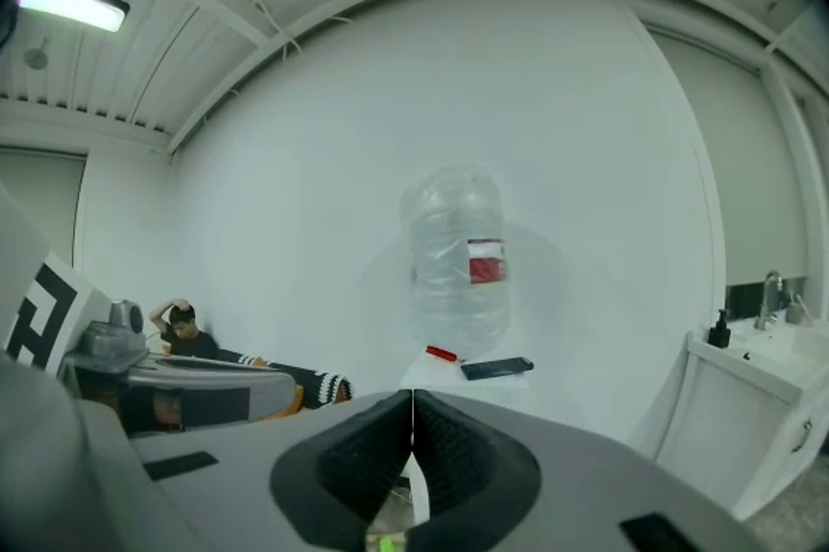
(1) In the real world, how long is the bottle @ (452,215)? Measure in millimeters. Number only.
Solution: 460
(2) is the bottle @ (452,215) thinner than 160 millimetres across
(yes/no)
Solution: no
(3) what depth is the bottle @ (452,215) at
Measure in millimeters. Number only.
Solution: 493
